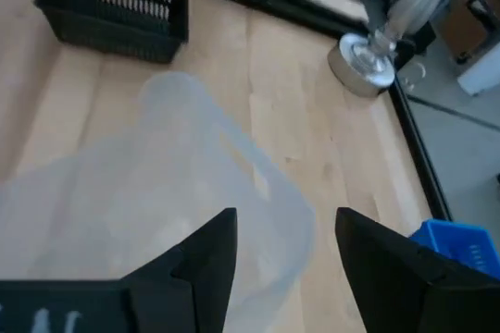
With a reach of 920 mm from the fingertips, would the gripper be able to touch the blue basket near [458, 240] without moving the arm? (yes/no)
yes
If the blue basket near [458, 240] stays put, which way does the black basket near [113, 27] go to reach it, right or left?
right
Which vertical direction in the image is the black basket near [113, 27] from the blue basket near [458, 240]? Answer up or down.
up
